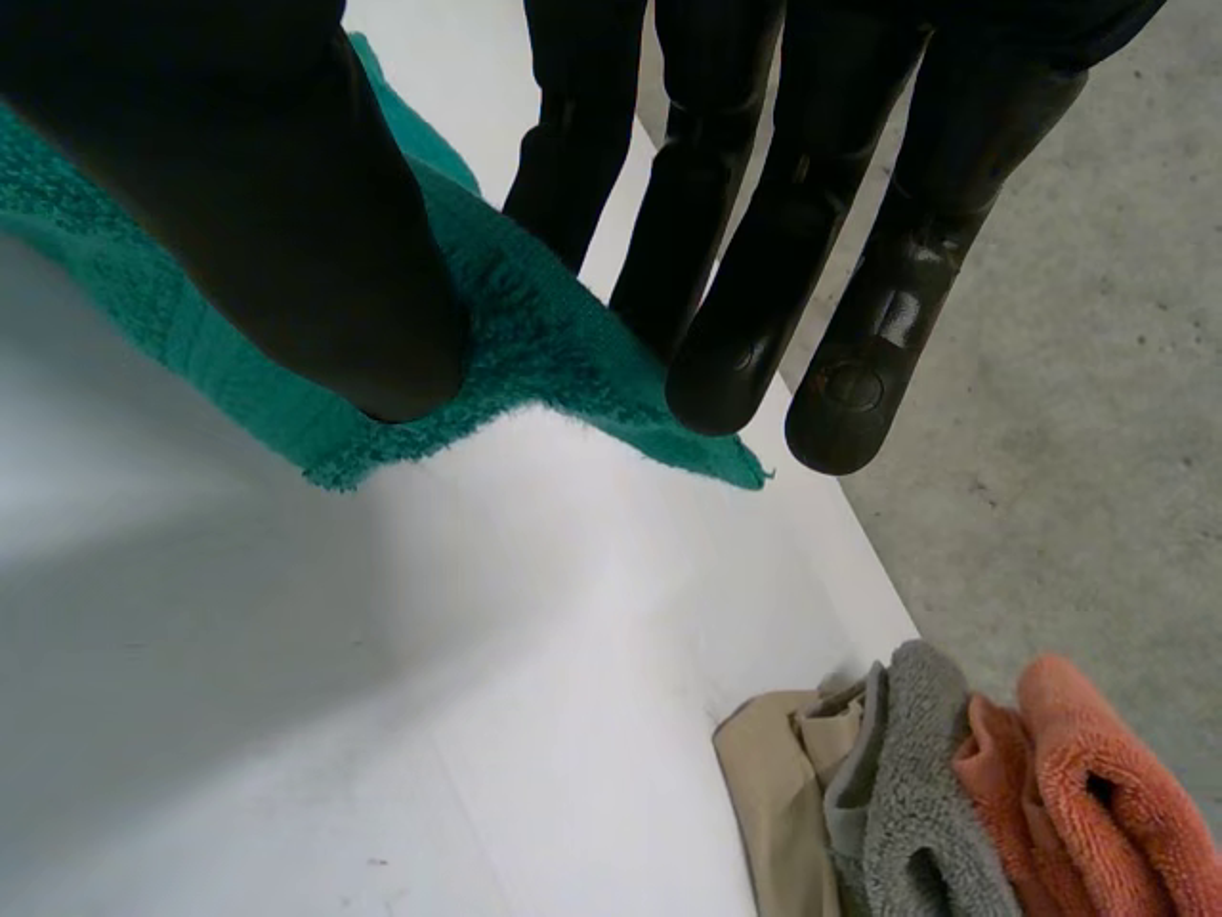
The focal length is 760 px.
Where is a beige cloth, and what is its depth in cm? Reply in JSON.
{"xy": [774, 778], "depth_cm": 34.0}
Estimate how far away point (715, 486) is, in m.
0.481
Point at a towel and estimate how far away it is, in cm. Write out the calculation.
Location: (1135, 831)
Opposite edges: (1055, 824), (1164, 769)
Span in the image = sqrt((1164 - 1055)^2 + (824 - 769)^2) = 122 px
Actual span: about 4.0 cm
Distance = focal length * actual span / span in the image = 760 * 4.0 / 122 = 24.9 cm
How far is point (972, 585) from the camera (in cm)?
66.2
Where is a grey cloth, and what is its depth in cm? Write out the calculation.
Location: (850, 791)
Opposite edges: (827, 786), (872, 790)
Span in the image = sqrt((872 - 827)^2 + (790 - 786)^2) = 45 px
Actual span: about 2.0 cm
Distance = focal length * actual span / span in the image = 760 * 2.0 / 45 = 33.8 cm
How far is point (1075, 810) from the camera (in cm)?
25.0
